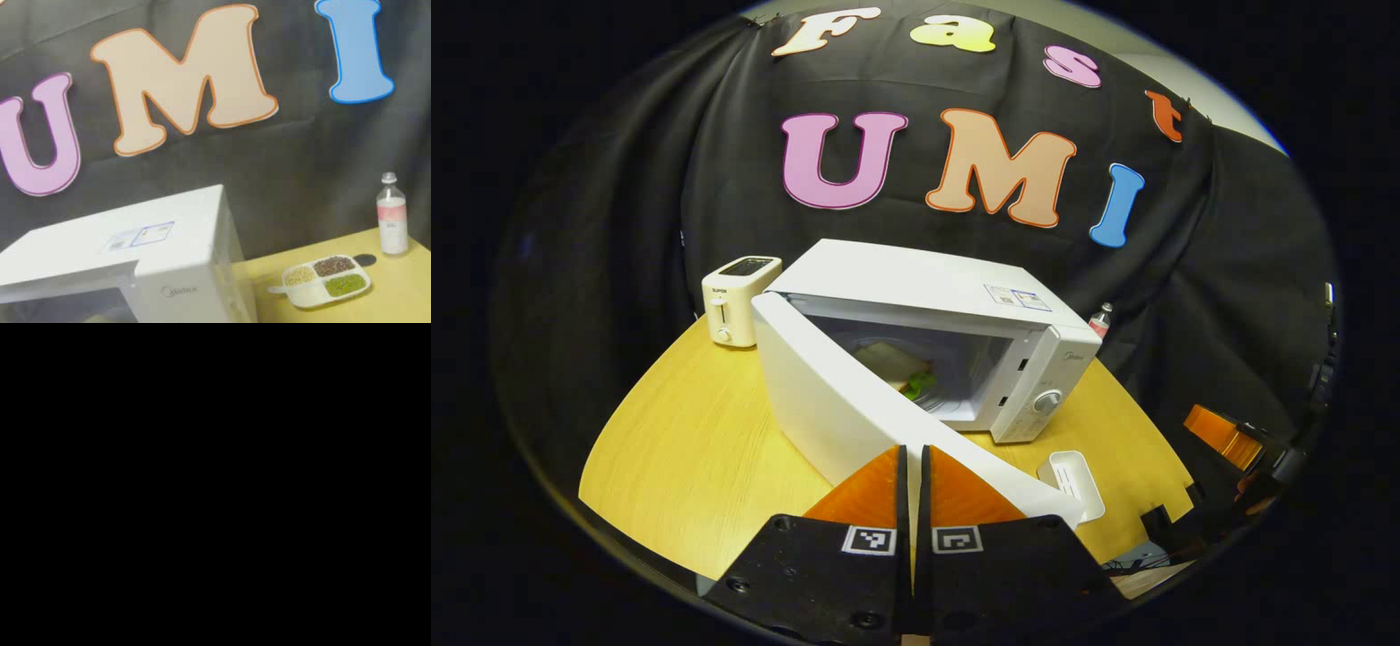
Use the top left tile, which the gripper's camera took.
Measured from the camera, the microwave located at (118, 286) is thirty-three centimetres away.
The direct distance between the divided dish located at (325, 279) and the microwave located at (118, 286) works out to forty centimetres.
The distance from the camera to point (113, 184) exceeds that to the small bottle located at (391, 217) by eighteen centimetres.
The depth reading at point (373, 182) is seventy-one centimetres.
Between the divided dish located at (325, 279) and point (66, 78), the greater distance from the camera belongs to point (66, 78).
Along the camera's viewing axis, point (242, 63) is sixty-seven centimetres out.
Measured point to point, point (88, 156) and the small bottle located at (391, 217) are sixty-seven centimetres apart.
